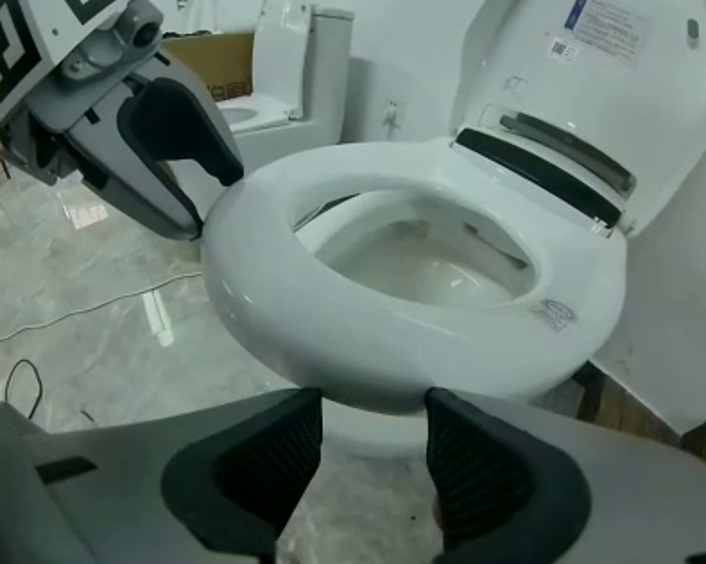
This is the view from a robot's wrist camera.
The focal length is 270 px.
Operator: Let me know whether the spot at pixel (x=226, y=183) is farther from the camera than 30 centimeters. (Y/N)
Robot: N.
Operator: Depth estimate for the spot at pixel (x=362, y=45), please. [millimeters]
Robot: 696 millimeters.
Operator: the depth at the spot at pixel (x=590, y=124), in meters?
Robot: 0.303 meters.
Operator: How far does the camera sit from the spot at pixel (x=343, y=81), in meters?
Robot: 0.716 meters.
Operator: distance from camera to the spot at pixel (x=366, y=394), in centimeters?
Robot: 10.5 centimeters.
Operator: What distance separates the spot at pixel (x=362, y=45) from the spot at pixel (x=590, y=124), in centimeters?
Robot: 73.9 centimeters.
